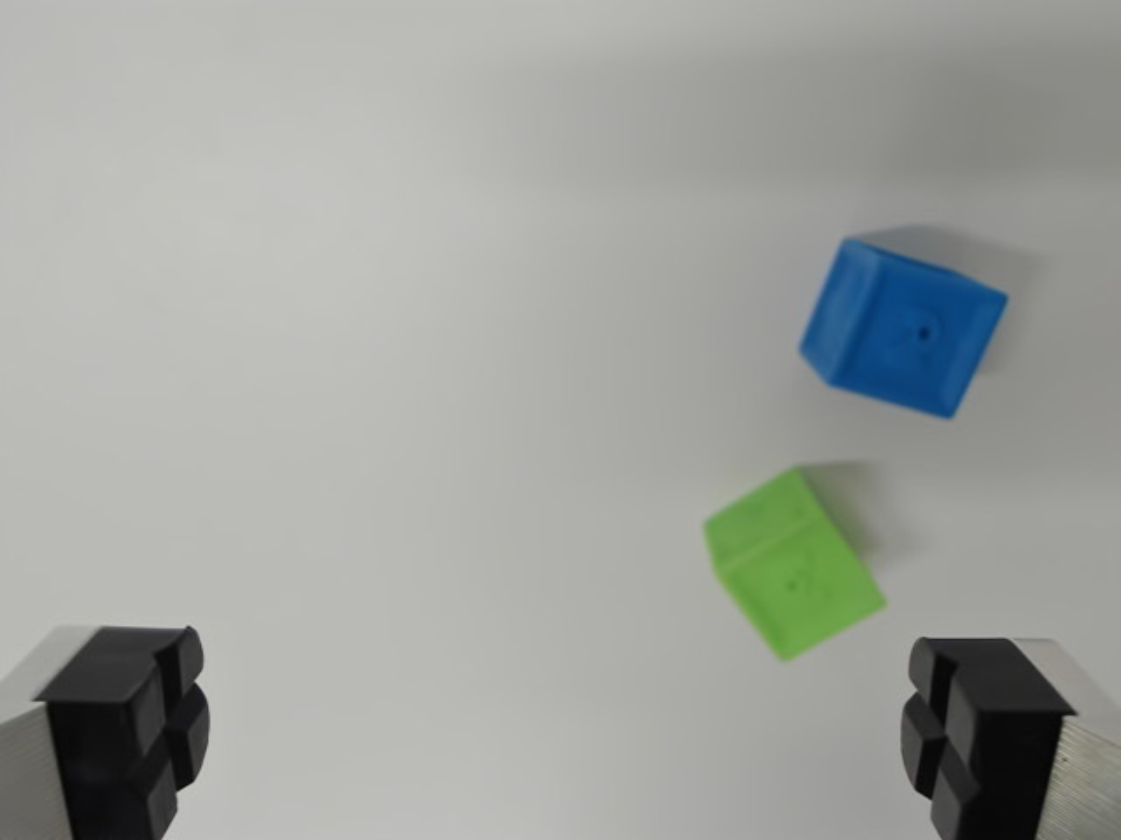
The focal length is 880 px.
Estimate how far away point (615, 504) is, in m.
0.436
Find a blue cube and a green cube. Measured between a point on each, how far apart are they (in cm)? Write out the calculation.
Blue cube: pixel (901, 328), depth ~ 35.4 cm
Green cube: pixel (783, 560), depth ~ 38.9 cm
Difference in the image plane ~ 10.5 cm
Depth difference = 38.9 - 35.4 = 3.5 cm
Total distance = sqrt(difference in the image plane**2 + depth difference**2) = sqrt(10.5**2 + 3.5**2) = 11.1 cm
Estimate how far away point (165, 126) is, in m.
0.389
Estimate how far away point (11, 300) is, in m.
0.415
